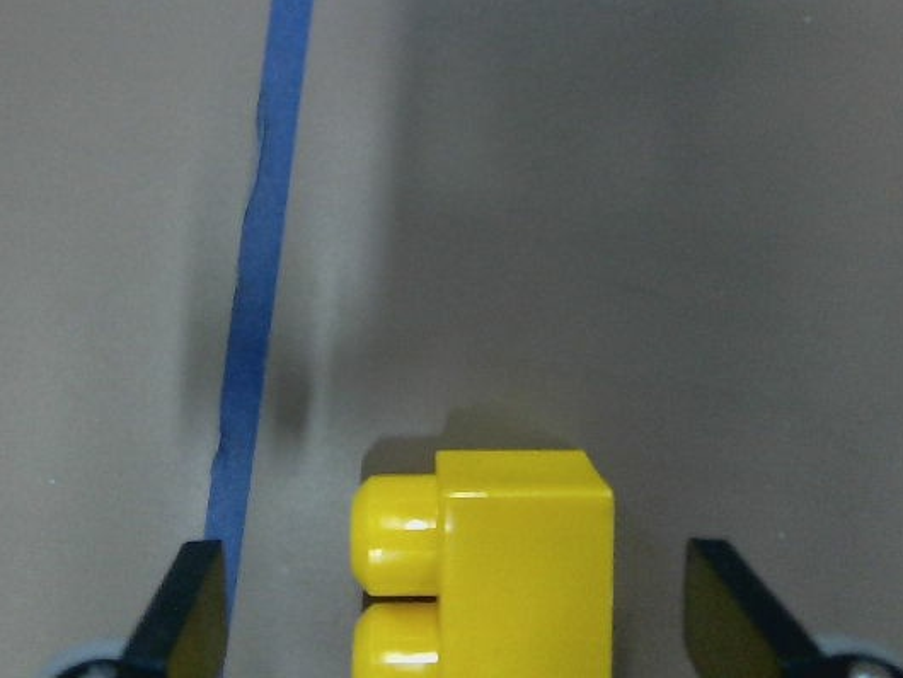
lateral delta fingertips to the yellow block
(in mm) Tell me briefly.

From here, 10 millimetres to the right.

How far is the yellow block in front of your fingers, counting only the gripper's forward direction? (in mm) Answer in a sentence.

I'd say 10 millimetres.

